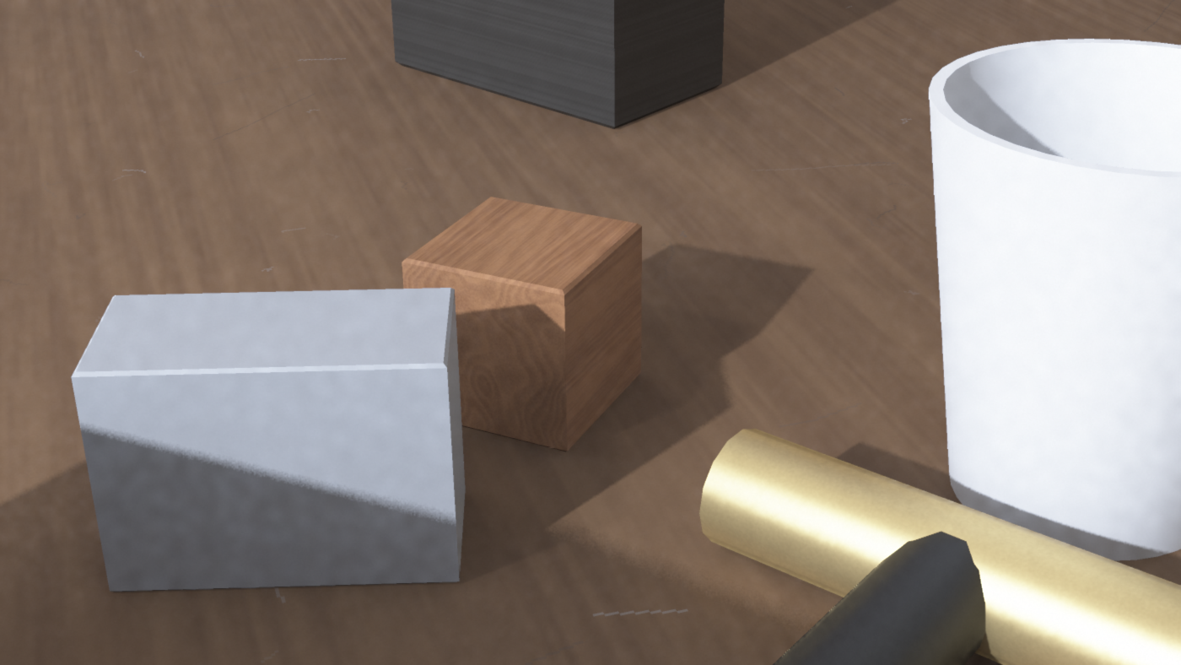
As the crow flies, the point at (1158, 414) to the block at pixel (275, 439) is 182 mm.
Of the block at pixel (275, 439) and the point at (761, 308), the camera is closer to the block at pixel (275, 439).
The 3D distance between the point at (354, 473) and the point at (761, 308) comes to 168 mm.
